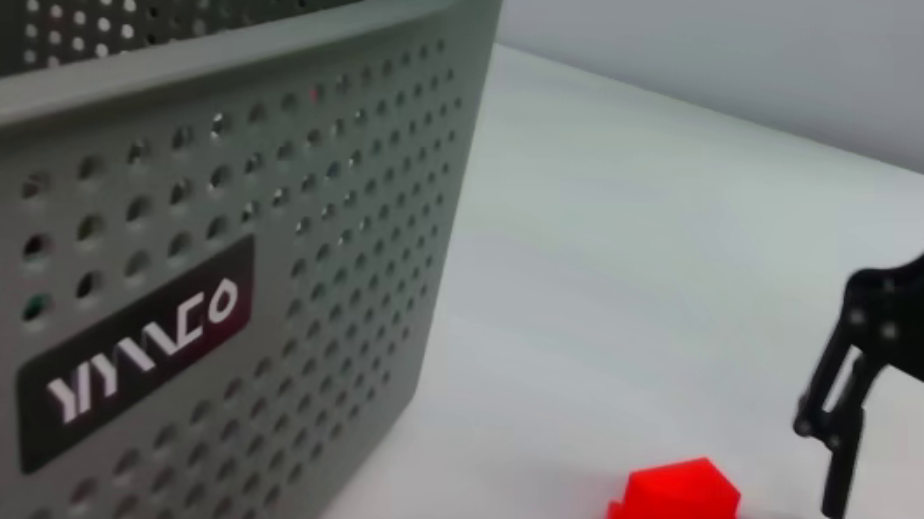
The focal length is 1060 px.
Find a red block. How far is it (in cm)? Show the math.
Location: (685, 502)
Edges: (627, 514), (739, 493)
Size in the image = √((739 - 627)² + (514 - 493)²) = 114 px
Physical size ≈ 3.7 cm
Depth = focal length · physical size / size in the image = 1060 · 3.7 / 114 = 34.4 cm
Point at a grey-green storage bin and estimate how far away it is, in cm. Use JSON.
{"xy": [227, 201], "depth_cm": 19.9}
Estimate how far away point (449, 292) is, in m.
0.45
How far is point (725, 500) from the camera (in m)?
0.33
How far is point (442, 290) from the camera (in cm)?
45.4
